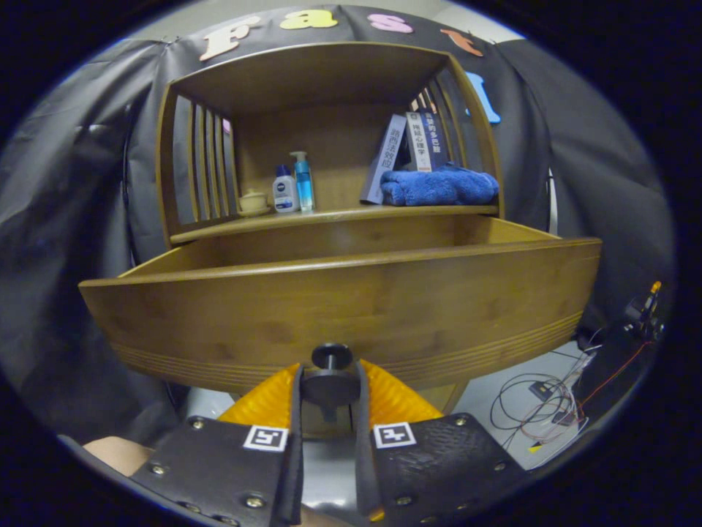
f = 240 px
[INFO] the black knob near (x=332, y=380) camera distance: 12 cm.
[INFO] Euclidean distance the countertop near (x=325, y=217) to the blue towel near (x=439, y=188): 17 cm.
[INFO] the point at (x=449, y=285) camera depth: 15 cm.
